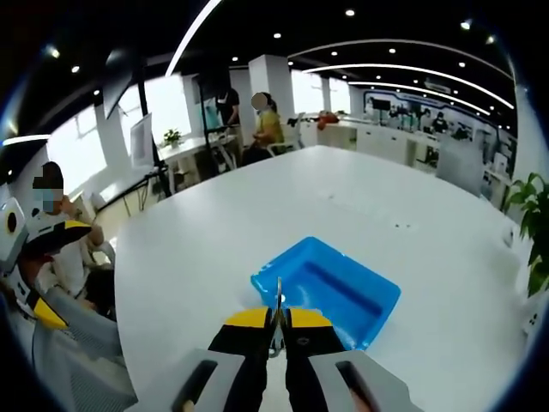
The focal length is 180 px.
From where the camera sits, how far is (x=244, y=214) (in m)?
0.47

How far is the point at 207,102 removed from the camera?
141.7 centimetres

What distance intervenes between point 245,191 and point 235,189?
0.05m

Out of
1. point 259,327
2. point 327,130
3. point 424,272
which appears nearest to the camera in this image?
point 259,327

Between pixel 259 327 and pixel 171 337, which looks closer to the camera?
pixel 259 327

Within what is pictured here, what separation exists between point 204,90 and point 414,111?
5.32 m

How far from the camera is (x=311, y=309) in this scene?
23.2 centimetres

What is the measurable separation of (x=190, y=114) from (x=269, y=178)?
414.6 cm

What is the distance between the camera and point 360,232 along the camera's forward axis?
363 millimetres

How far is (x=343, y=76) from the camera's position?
15.329 feet

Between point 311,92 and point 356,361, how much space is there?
632.9 centimetres

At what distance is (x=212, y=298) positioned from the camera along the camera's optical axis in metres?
0.26

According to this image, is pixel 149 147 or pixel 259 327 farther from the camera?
pixel 149 147

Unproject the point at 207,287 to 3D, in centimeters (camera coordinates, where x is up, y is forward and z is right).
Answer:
(-11.7, 28.0, -11.9)

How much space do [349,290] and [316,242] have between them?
93 millimetres

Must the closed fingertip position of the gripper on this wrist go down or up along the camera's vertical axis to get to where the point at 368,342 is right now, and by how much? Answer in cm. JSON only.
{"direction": "down", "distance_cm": 6.5}

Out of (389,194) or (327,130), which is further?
(327,130)

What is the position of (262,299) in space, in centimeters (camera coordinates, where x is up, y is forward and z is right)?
(-11.8, 24.7, -2.0)

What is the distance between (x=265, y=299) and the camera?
0.766 ft

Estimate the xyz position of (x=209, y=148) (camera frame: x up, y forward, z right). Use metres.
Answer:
(0.719, 1.662, -0.682)

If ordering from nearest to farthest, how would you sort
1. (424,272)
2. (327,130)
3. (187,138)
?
(424,272) < (327,130) < (187,138)

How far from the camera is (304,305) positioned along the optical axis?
239 millimetres

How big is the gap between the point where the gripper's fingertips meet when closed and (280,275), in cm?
14.6

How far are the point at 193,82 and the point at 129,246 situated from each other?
5.839 feet

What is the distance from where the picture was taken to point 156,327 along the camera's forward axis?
0.21 metres

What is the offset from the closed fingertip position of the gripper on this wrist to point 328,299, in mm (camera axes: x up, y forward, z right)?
(-56, 118, 73)

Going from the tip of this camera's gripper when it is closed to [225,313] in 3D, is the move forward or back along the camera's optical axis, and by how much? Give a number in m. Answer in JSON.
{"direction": "forward", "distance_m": 0.113}
